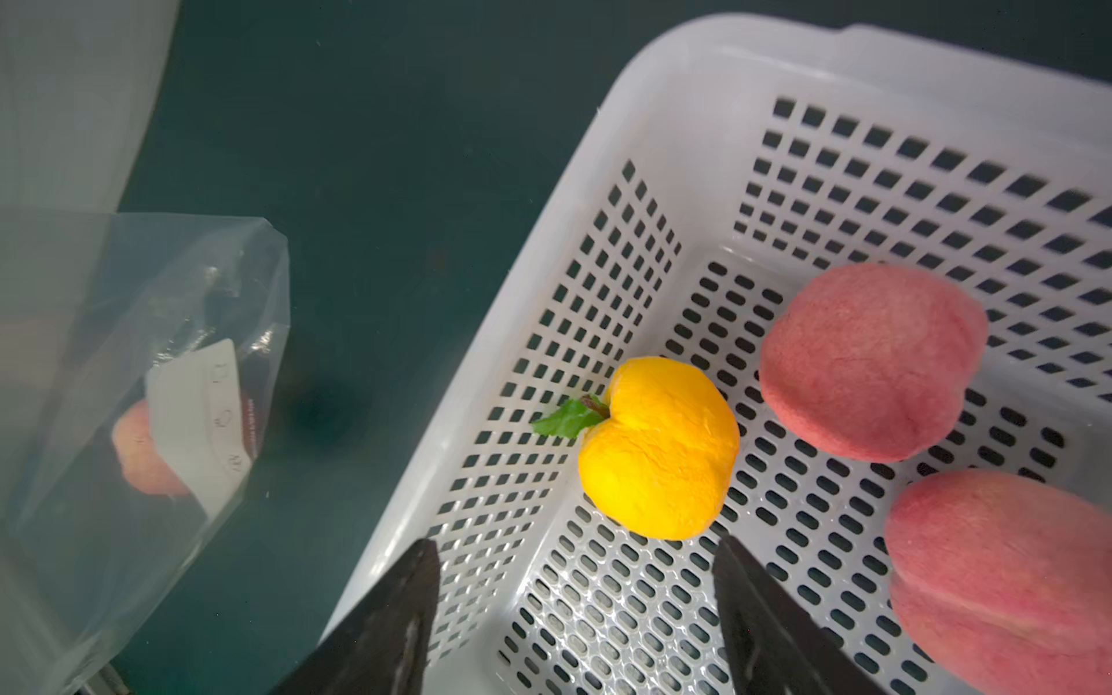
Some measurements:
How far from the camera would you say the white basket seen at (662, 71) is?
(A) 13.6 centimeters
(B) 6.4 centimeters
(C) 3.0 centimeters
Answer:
A
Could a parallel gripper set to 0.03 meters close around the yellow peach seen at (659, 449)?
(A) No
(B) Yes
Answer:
A
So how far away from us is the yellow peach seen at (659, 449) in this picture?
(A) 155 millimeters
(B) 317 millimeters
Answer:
A
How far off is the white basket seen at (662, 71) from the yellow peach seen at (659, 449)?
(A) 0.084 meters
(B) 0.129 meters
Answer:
B
